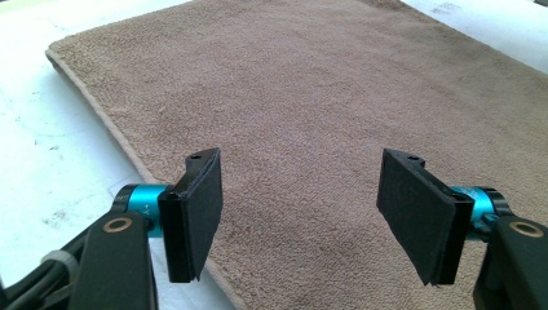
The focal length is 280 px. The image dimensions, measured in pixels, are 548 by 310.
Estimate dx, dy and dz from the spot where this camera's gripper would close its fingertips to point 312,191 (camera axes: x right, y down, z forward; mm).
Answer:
(14, 17, 66)

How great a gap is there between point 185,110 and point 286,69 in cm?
9.8

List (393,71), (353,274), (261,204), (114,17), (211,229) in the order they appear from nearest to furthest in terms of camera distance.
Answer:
1. (211,229)
2. (353,274)
3. (261,204)
4. (393,71)
5. (114,17)

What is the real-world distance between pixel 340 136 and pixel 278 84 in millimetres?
71

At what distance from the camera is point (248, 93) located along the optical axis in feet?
0.755

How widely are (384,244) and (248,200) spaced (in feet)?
0.271

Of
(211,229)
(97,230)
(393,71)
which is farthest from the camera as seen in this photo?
(393,71)

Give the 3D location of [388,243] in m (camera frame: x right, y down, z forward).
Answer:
(0.067, 0.051, 0.160)

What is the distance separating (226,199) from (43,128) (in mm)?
143

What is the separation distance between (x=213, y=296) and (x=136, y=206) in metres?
0.082

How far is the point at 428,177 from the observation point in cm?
8.0

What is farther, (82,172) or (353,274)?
(82,172)

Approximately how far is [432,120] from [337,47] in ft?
0.377

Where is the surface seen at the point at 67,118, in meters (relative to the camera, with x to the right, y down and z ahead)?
(-0.149, -0.026, 0.202)

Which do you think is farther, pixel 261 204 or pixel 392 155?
pixel 261 204

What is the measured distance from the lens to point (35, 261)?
14.0 cm

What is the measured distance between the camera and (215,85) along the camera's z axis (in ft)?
0.755

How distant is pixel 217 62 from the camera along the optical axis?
245 millimetres

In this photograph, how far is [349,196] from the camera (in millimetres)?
179

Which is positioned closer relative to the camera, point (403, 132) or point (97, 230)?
point (97, 230)

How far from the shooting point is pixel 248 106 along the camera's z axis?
0.729 feet

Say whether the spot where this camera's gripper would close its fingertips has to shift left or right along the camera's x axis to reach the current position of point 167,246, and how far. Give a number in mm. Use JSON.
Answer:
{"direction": "left", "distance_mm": 37}

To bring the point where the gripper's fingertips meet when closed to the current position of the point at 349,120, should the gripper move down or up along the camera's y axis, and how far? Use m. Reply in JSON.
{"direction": "up", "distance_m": 0.033}

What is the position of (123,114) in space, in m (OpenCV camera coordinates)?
(-0.107, -0.028, 0.199)

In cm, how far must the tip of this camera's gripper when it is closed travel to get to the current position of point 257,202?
6.6

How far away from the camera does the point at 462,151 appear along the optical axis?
0.207 metres

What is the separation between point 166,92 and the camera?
0.717 ft
